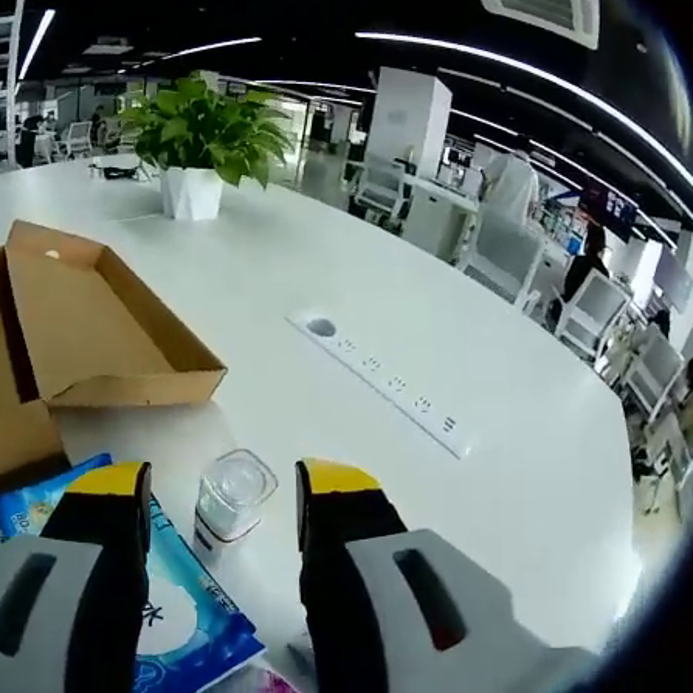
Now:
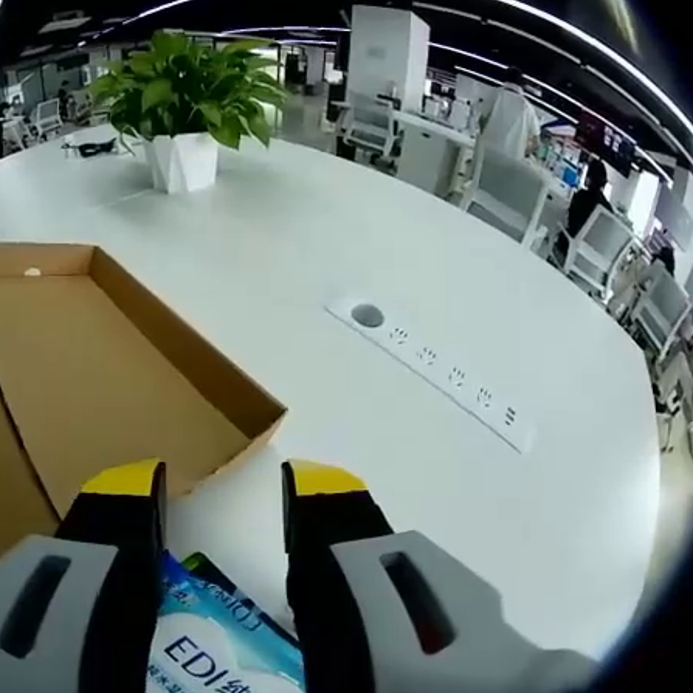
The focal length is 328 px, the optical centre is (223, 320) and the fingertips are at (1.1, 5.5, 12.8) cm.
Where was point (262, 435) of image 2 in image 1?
[203, 380]
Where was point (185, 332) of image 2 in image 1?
[165, 314]
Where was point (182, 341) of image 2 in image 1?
[161, 322]
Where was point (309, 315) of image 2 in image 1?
[271, 321]
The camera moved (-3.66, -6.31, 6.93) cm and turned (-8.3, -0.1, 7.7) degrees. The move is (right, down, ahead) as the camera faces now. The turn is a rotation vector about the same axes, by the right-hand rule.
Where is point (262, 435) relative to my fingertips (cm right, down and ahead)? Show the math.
Same point in image 1: (203, 380)
Lens distortion: small
With the camera's turn undone = (203, 380) rotated by (8.3, 0.1, -7.7) degrees = (209, 334)
Shift in y = 334 - 435 = -101 px
Pixels from centre = 334 - 320 = 14 px
Depth = (focal length * move down - pixels from centre * move ahead) / shift = (328 * (-6.31) - 14 * 6.93) / (-101) = (-2069.68 - 97.02) / (-101) = -2166.7 / (-101) = 21.5 cm
Right of the camera ~ 2.7 cm
Down from the camera ~ 7.9 cm
From the fingertips = (right, down, depth) - fingertips = (2.7, 7.9, 21.5) - (1.1, 5.5, 12.8) = (1.6, 2.4, 8.7) cm
Between the fingers? no
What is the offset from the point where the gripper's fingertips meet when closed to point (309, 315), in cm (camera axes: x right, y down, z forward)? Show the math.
Same point in image 1: (271, 321)
Lens distortion: small
With the camera's turn undone = (271, 321) rotated by (8.3, 0.1, -7.7) degrees = (269, 267)
Shift in y = 267 - 315 = -48 px
Pixels from centre = 267 - 320 = -53 px
Depth = (focal length * move down - pixels from centre * move ahead) / shift = (328 * (-6.31) - (-53) * 6.93) / (-48) = (-2069.68 - (-367.29)) / (-48) = -1702.39 / (-48) = 35.5 cm
Right of the camera ~ 9.5 cm
Down from the camera ~ -0.6 cm
From the fingertips = (right, down, depth) - fingertips = (9.5, -0.6, 35.5) - (1.1, 5.5, 12.8) = (8.4, -6.1, 22.7) cm
Between the fingers? no
